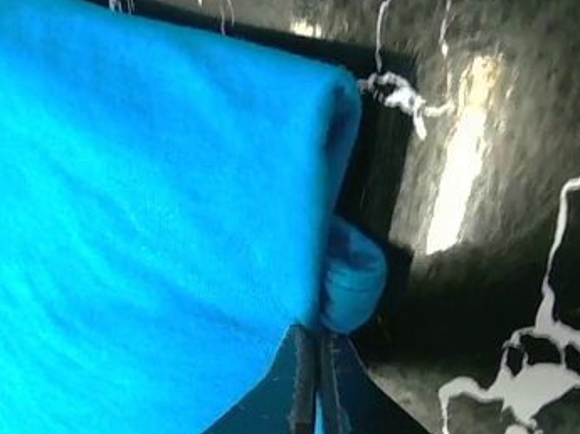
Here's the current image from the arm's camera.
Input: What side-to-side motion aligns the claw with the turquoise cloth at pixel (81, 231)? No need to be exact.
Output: 57 mm to the left, more or less.
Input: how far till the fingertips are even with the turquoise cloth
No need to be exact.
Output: 24 mm in the pointing direction.
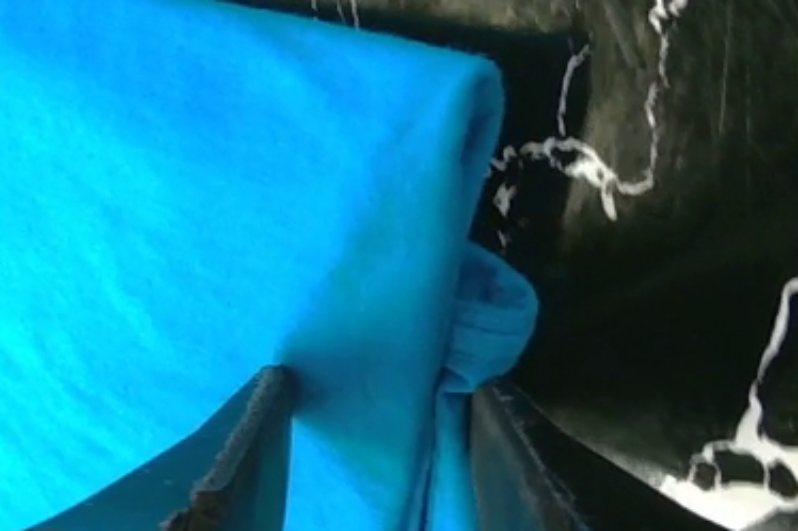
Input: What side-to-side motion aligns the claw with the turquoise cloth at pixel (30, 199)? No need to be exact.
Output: 68 mm to the left, more or less.
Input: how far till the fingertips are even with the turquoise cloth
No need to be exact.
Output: 34 mm in the pointing direction.
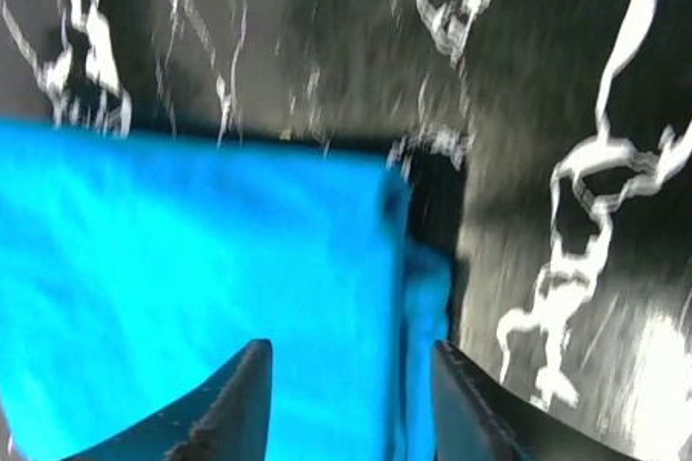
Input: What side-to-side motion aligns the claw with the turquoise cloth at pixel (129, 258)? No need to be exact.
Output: 85 mm to the left, more or less.
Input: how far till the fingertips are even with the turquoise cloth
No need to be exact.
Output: 72 mm in the pointing direction.
